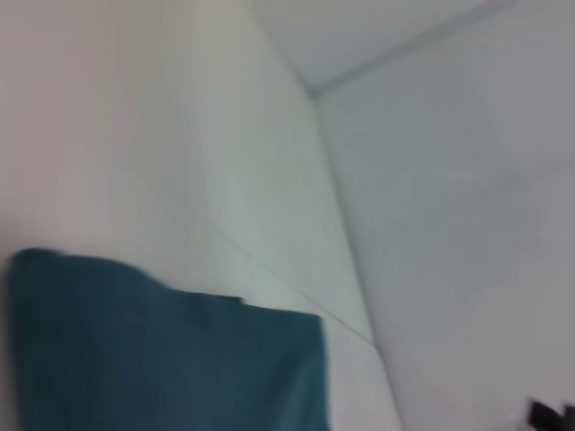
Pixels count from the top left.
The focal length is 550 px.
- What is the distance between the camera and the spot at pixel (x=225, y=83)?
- About 680 mm.
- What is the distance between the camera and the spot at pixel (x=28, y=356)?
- About 252 mm.
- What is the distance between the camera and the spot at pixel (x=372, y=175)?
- About 1065 mm.
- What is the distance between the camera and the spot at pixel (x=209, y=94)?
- About 612 mm.
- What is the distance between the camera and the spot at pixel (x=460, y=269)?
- About 902 mm.
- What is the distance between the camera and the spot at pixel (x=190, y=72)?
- About 584 mm.
